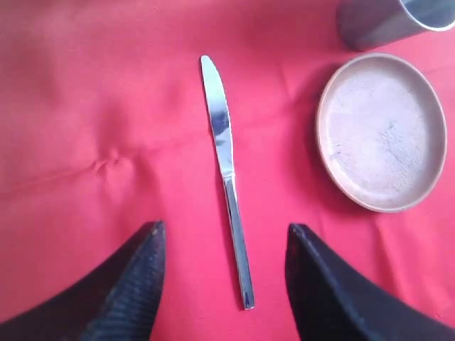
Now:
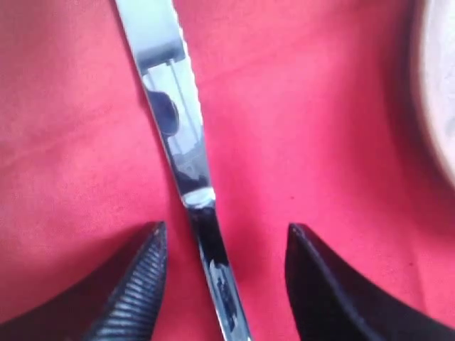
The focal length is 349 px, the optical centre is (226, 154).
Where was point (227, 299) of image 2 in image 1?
[236, 223]
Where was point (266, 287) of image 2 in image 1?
[253, 221]
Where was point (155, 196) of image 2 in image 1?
[211, 171]
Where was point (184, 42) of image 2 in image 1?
[228, 111]
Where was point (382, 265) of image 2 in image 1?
[305, 220]
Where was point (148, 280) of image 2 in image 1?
on the gripper
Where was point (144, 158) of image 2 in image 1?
[208, 155]
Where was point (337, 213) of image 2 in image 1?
[285, 191]
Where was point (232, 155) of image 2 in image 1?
[242, 159]
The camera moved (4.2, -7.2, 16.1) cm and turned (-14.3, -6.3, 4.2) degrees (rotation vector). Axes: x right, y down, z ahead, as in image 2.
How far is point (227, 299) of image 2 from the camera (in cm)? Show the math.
Same point in image 1: (236, 223)
Lens distortion: small
With the camera's turn undone = (236, 223) rotated by (14.3, 6.3, -4.2) degrees = (276, 133)
Disparity in y = 133 - 299 = -166 px
Pixels from centre = 133 - 154 = -21 px
Depth = (focal length * move down - pixels from centre * move ahead) / disparity = (349 * (-7.2) - (-21) * 16.1) / (-166) = (-2512.8 - (-338.1)) / (-166) = -2174.7 / (-166) = 13.1 cm
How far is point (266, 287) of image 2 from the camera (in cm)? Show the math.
Same point in image 1: (253, 221)
Lens distortion: small
With the camera's turn undone = (253, 221) rotated by (14.3, 6.3, -4.2) degrees = (293, 130)
Disparity in y = 130 - 287 = -157 px
Pixels from centre = 130 - 154 = -24 px
Depth = (focal length * move down - pixels from centre * move ahead) / disparity = (349 * (-7.2) - (-24) * 16.1) / (-157) = (-2512.8 - (-386.4)) / (-157) = -2126.4 / (-157) = 13.5 cm
